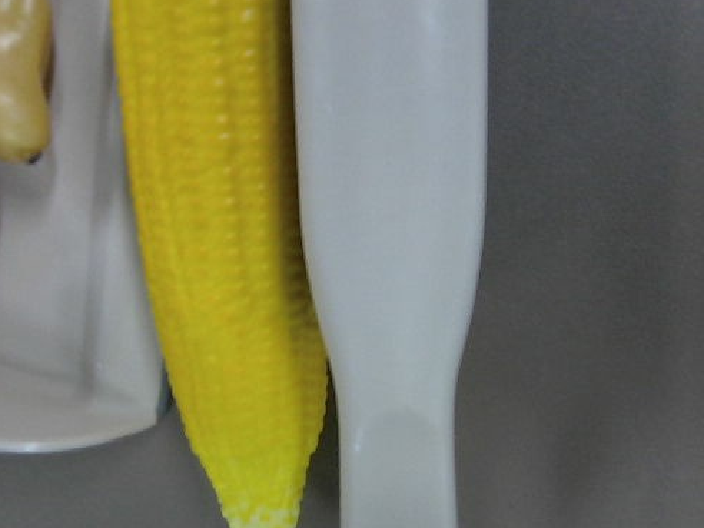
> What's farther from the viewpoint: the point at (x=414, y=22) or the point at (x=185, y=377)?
the point at (x=185, y=377)
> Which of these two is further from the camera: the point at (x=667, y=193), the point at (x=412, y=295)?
the point at (x=667, y=193)
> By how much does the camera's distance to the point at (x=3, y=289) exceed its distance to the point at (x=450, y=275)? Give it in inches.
3.6 inches
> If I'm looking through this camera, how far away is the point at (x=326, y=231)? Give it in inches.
4.6 inches
